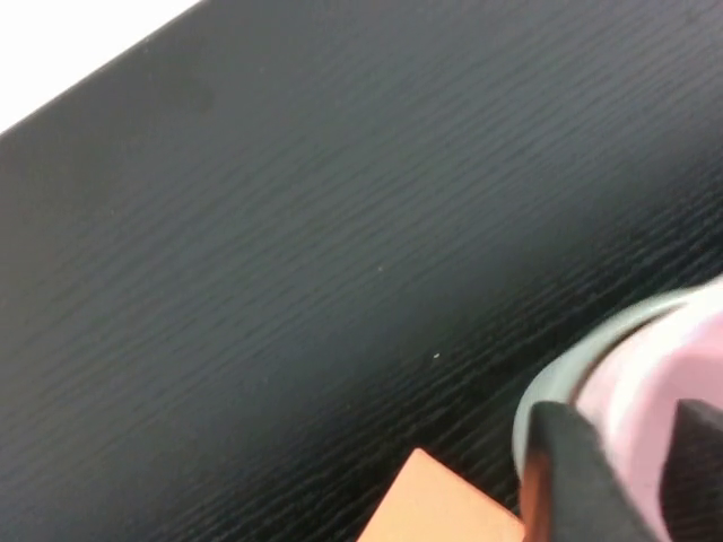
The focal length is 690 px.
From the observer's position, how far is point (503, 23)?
0.284 meters

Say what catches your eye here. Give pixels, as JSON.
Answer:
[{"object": "pink cup", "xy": [644, 395]}]

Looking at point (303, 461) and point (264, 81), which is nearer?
point (303, 461)

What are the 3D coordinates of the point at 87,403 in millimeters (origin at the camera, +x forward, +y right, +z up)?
(255, -102, -46)

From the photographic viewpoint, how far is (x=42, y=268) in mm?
273

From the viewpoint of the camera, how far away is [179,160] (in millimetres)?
282

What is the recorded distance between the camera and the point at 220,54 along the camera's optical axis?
295 mm

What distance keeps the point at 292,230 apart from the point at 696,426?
0.589ft

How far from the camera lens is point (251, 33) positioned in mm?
297

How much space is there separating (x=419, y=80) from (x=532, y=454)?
0.684 ft

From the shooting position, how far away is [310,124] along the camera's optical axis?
0.280m

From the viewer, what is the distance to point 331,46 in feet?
0.948

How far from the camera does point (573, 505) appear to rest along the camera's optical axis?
3.24 inches

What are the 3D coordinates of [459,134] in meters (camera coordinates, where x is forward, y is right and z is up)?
(0.271, 0.037, 0.056)

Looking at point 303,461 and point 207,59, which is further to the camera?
point 207,59

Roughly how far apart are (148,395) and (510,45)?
197mm

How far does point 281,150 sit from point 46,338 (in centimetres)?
11.6
